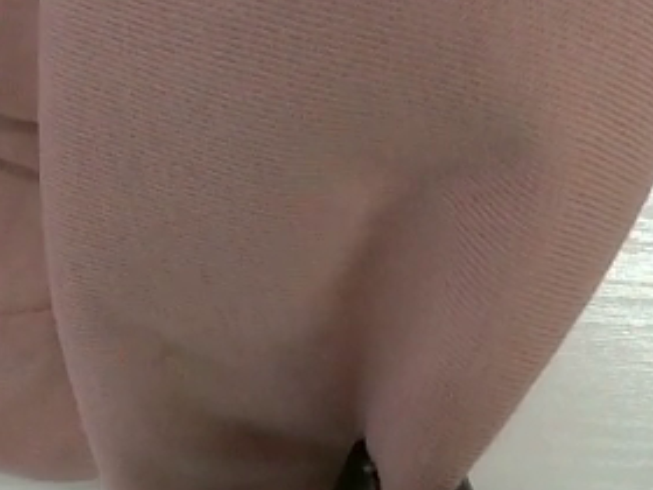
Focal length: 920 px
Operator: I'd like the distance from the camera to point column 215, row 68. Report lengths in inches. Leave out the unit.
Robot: 4.9
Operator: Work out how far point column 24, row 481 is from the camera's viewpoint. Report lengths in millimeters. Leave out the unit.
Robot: 189
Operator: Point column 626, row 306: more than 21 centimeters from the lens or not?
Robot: No.
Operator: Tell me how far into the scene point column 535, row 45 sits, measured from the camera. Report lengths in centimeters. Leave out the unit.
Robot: 11.4
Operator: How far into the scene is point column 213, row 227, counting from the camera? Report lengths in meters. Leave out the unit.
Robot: 0.131
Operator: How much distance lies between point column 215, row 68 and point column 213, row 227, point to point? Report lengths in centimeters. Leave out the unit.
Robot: 2.2
